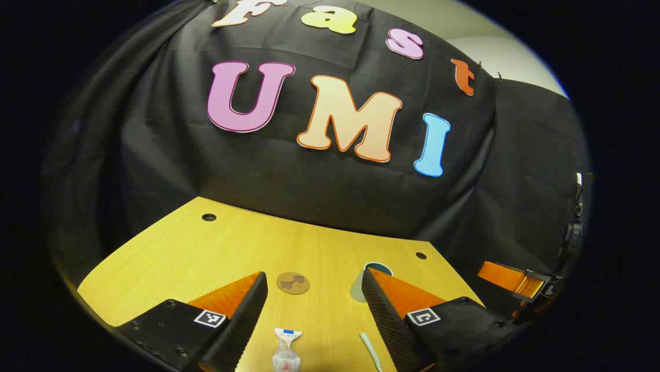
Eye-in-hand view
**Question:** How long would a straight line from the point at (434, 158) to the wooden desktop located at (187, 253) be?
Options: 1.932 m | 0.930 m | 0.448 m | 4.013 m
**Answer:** 0.930 m

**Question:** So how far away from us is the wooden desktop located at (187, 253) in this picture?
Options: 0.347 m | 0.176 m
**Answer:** 0.347 m

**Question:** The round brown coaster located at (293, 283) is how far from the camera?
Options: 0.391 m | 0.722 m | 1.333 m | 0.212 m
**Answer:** 0.391 m

